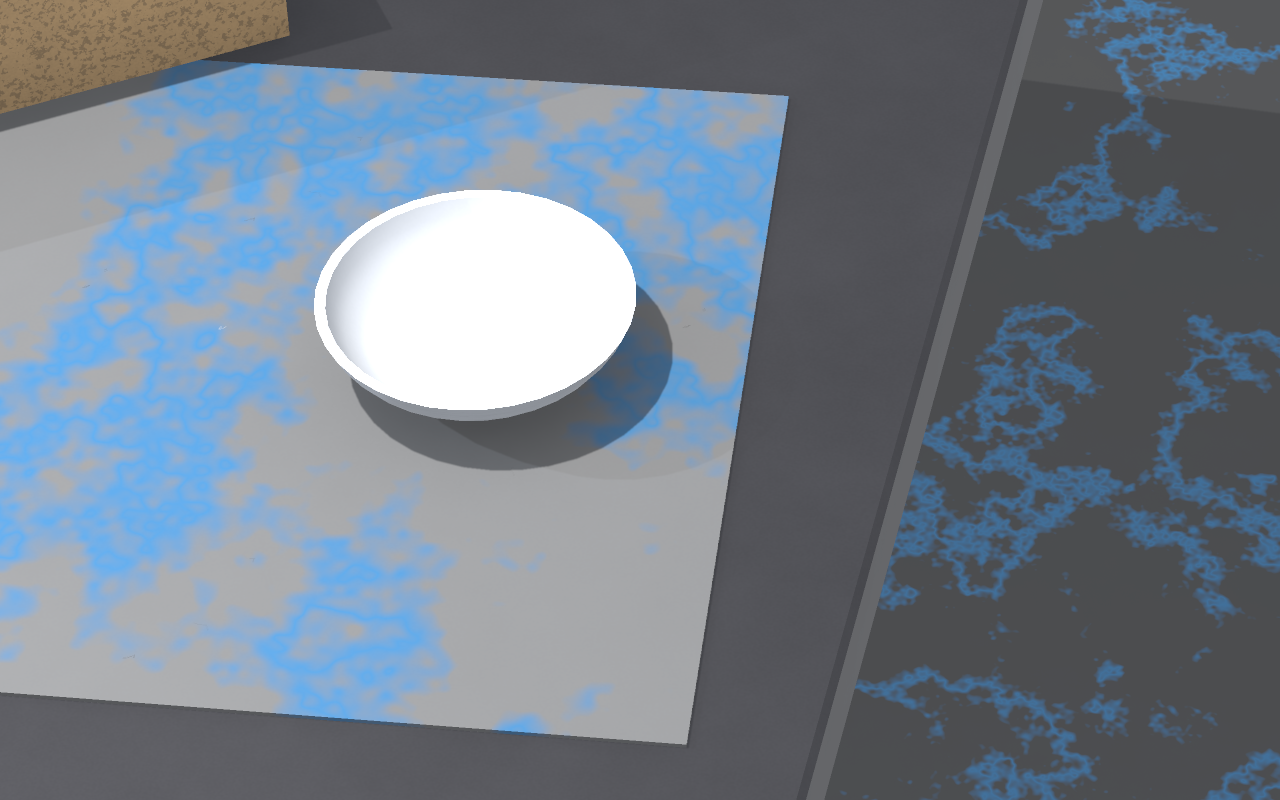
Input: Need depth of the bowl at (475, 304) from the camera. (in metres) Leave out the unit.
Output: 1.26
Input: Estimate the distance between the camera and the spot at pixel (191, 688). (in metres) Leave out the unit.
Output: 1.17
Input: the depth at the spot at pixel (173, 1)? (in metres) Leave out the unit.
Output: 1.33
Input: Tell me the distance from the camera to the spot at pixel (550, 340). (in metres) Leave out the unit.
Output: 1.25
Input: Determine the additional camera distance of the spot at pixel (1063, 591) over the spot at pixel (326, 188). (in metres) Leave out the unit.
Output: 1.15
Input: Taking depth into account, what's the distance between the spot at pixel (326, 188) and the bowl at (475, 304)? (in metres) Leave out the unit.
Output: 0.07
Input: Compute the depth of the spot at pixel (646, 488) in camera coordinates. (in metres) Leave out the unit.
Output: 1.22
